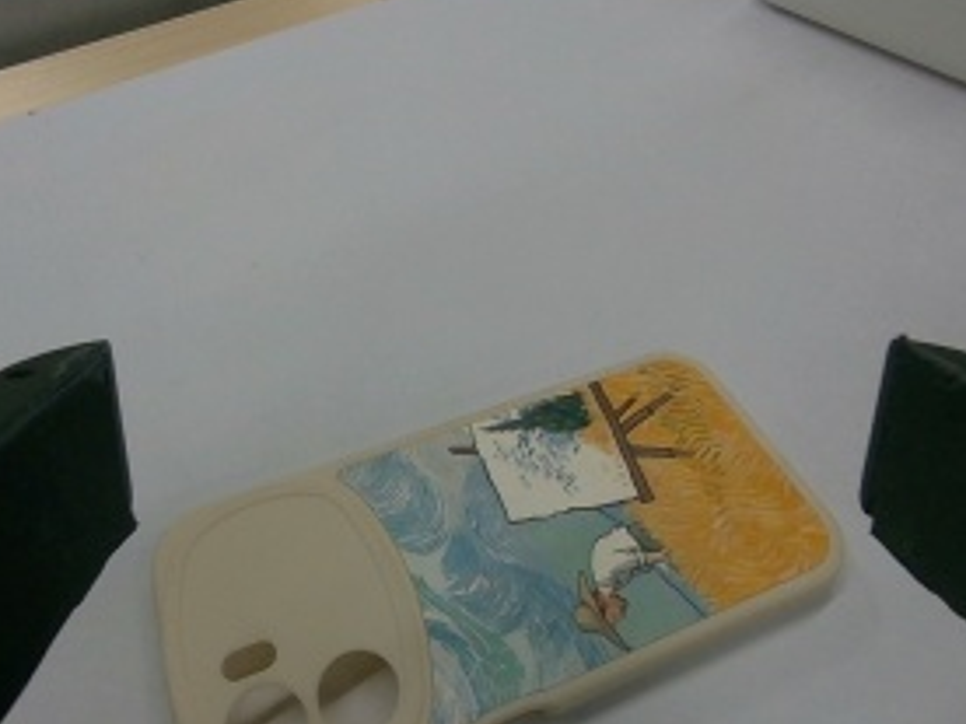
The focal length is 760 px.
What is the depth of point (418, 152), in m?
0.34
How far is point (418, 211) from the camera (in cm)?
30.6
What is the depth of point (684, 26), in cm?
41.3
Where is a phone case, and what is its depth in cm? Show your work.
Pixel: (488, 564)
Opposite edges: (170, 678), (788, 472)
Apparent span = √((788 - 170)² + (678 - 472)²) = 651 px
True span ≈ 16.8 cm
Distance = focal length × true span / apparent span = 760 × 16.8 / 651 = 19.6 cm
